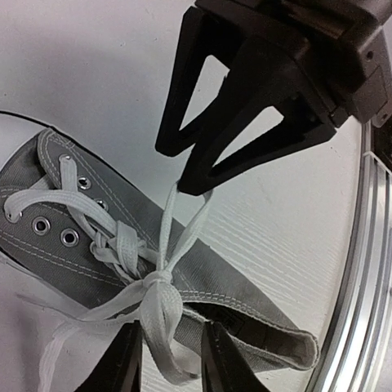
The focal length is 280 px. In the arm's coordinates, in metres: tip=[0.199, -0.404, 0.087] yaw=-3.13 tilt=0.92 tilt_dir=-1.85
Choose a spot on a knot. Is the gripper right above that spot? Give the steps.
Knot: pixel (158, 282)
Going straight down, the gripper lands at: (175, 331)
Gap right in the image ≈ -0.006 m
Gap up in the image ≈ 0.018 m
Image right, in the arm's axes = (cos(yaw), sin(yaw)) = (cos(-3.13), sin(-3.13)) = (-1.000, -0.012)
Image up, in the arm's axes = (-sin(yaw), cos(yaw)) = (0.012, -1.000)
Move = gap right × image right + gap up × image up = -0.006 × (-1.000, -0.012) + 0.018 × (0.012, -1.000) = (0.006, -0.018) m
New position = tip + move = (0.199, -0.404) + (0.006, -0.018) = (0.205, -0.422) m
Distance to move = √(0.006² + (-0.018)²) = 0.019 m
Lined up (within 0.02 m)? 0.019 < 0.02, so yes
